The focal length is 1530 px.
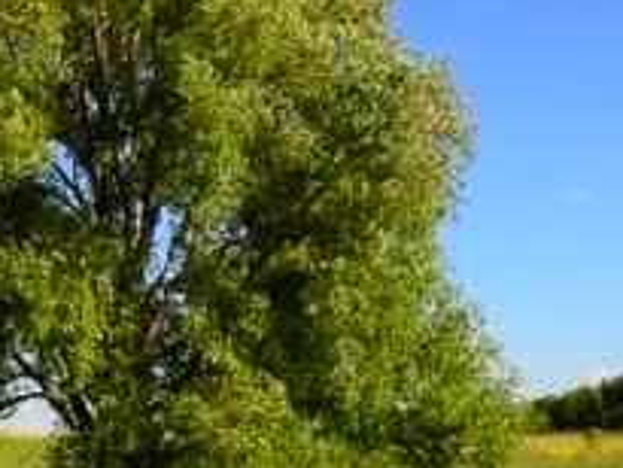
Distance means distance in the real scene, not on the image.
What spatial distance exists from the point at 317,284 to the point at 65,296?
382 cm

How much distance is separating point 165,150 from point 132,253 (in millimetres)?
1754

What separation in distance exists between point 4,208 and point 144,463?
445 centimetres

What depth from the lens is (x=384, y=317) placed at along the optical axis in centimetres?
2306

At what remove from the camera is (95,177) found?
24031 millimetres

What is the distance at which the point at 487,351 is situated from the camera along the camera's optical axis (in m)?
25.4

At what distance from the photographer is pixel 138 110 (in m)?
23.5

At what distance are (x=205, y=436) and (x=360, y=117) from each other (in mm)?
5375

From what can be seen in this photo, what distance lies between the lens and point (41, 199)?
77.1 feet

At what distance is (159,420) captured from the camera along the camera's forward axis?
2212 cm

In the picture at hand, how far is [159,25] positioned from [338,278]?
15.6 ft

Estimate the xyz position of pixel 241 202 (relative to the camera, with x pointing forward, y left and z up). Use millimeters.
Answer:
(23578, 1080, 491)

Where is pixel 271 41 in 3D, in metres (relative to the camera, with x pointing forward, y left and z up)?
(23.02, 0.60, 2.90)

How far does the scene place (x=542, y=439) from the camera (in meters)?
68.1

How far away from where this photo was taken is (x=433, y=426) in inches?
969

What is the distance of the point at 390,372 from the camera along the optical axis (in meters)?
23.5

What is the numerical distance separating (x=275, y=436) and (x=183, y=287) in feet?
10.1

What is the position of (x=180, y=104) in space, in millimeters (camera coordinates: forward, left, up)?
(22904, 1958, 1932)
